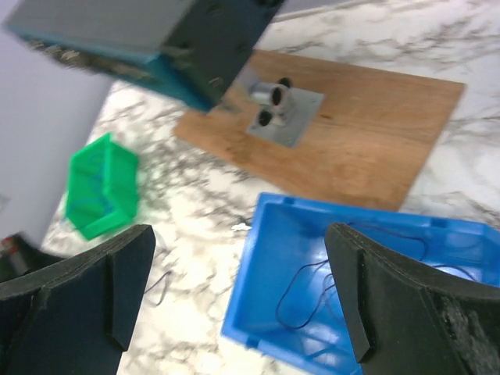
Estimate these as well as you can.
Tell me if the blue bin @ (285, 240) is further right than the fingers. Yes
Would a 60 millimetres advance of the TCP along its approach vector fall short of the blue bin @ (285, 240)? Yes
